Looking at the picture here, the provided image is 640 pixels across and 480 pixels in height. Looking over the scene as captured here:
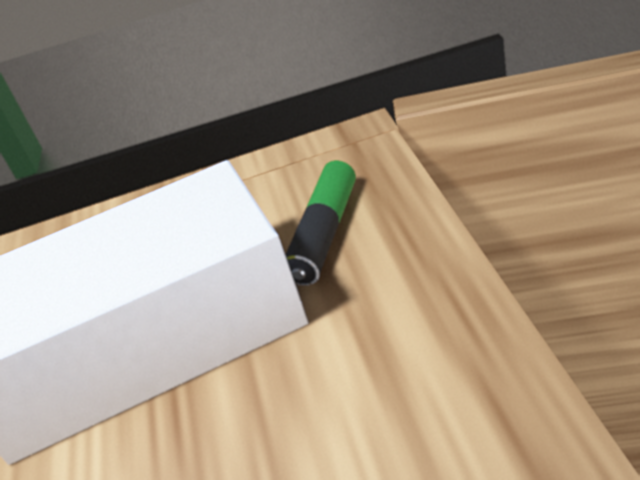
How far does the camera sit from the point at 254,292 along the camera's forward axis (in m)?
0.176

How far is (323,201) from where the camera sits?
21.0cm

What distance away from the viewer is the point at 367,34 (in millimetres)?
3646

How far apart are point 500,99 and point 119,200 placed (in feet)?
0.439

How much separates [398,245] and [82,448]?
9.5 cm

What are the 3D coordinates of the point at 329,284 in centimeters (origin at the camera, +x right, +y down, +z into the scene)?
(0.3, 1.2, 19.8)

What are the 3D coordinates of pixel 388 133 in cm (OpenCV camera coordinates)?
(2.3, -3.6, 24.9)

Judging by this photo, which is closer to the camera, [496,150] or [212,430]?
[212,430]

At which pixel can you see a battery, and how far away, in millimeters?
[319, 222], 203 millimeters

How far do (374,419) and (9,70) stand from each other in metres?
4.746

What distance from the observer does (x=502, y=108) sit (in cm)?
25.3

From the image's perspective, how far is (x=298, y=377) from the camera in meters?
0.175

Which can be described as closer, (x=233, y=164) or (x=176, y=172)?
(x=233, y=164)

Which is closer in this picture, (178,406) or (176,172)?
(178,406)

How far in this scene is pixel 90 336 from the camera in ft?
0.539

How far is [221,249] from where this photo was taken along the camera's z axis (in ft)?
0.554

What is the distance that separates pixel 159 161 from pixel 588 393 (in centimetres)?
93.6

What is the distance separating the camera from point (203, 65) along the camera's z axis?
150.11 inches
